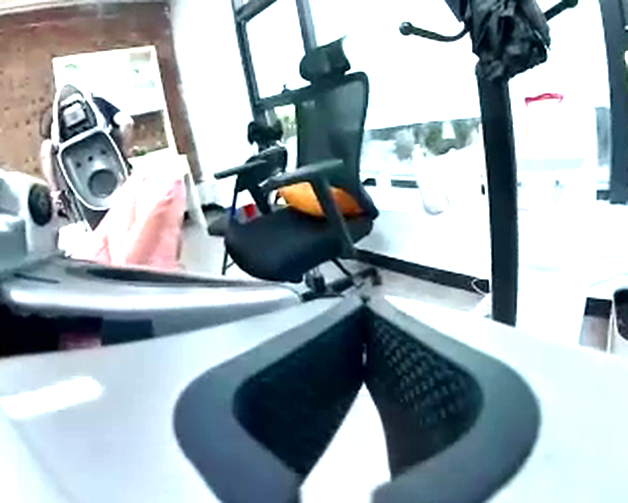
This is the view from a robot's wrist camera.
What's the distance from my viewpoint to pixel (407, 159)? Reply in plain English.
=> About 1.62 metres.
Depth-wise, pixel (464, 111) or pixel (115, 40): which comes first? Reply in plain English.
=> Should be pixel (464, 111).
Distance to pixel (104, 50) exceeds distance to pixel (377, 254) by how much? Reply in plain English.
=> It's 0.73 metres deeper.
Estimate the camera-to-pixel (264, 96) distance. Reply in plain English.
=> About 2.31 metres from the camera.
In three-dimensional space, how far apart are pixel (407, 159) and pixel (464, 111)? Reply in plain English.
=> I get 0.47 metres.
